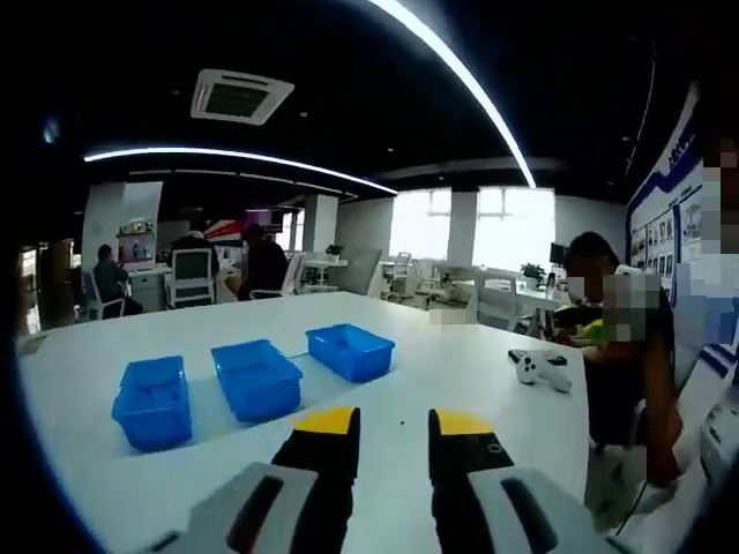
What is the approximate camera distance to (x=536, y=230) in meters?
3.899

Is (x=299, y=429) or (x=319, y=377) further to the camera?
(x=319, y=377)

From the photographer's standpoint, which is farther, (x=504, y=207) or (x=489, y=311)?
(x=504, y=207)

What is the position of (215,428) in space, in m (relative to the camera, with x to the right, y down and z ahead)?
(-0.236, 0.175, 0.236)

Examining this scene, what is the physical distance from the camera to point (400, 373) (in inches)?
18.67

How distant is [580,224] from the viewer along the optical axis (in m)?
3.299

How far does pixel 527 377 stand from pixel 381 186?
537.8cm

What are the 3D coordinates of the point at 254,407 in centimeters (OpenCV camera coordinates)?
(-18.5, 14.8, 27.7)

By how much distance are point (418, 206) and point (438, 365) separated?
5.274m

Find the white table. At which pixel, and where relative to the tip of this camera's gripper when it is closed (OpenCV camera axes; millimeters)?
[462, 369], offset (166, 101, 379)

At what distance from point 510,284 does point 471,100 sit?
2036 millimetres

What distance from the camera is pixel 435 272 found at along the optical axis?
194.32 inches

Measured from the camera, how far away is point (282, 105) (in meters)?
1.869

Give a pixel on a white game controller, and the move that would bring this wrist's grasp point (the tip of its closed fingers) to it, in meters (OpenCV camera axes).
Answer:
(539, 367), offset (0.319, 0.089, 0.300)

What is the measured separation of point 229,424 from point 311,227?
240.19 inches

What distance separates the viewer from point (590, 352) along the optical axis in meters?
0.596

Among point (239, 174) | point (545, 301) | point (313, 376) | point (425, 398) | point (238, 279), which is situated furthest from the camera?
point (239, 174)

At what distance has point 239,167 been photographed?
141.67 inches

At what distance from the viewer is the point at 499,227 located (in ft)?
14.222
